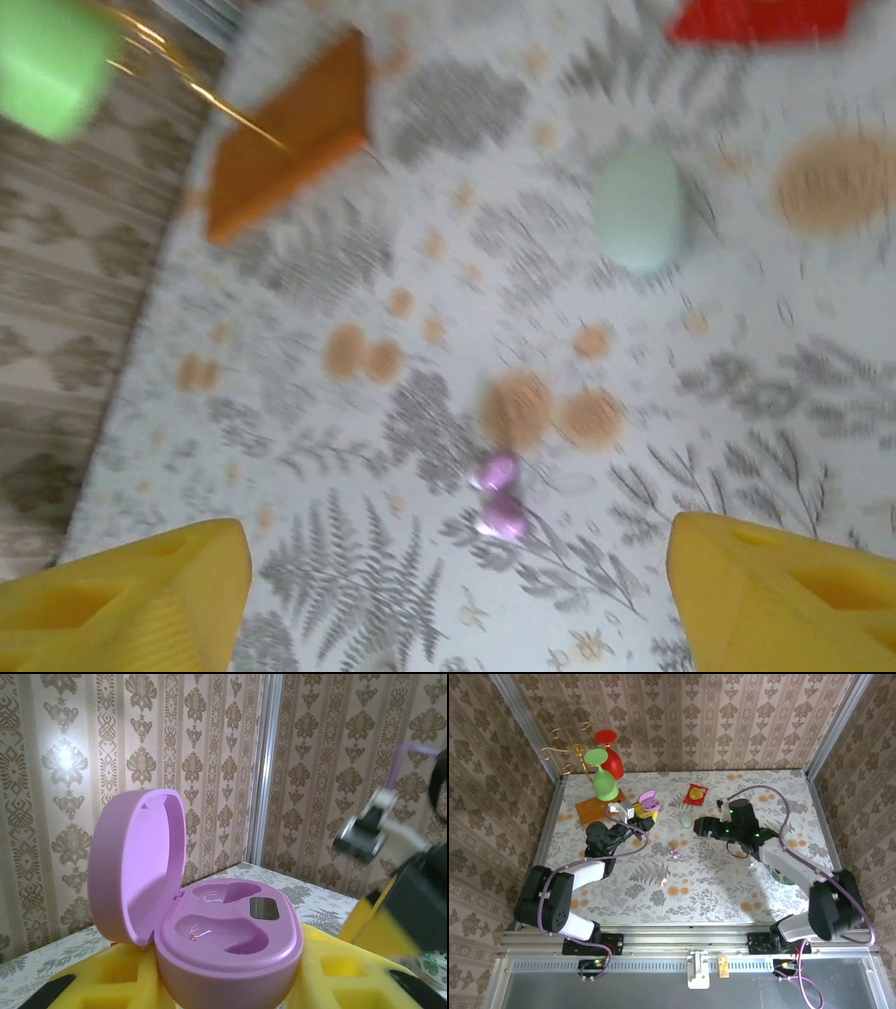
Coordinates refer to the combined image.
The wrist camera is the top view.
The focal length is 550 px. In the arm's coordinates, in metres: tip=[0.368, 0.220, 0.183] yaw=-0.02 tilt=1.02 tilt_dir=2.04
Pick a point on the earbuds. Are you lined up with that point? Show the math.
Earbuds: at (497, 493)
Spot straight below the gripper: (710, 554)
Gap right in the image ≈ -0.094 m
Gap up in the image ≈ 0.032 m
Image right, in the arm's axes = (cos(yaw), sin(yaw)) = (cos(-0.02), sin(-0.02)) = (1.000, -0.020)
Image up, in the arm's axes = (-sin(yaw), cos(yaw)) = (0.020, 1.000)
Move = gap right × image right + gap up × image up = -0.094 × (1.000, -0.020) + 0.032 × (0.020, 1.000) = (-0.093, 0.034) m
Goal = tip + move = (0.368, 0.220) + (-0.093, 0.034) = (0.275, 0.254) m
Distance to move = √((-0.093)² + 0.034²) = 0.099 m
Lined up (within 0.02 m)? 0.099 ≥ 0.02, so no
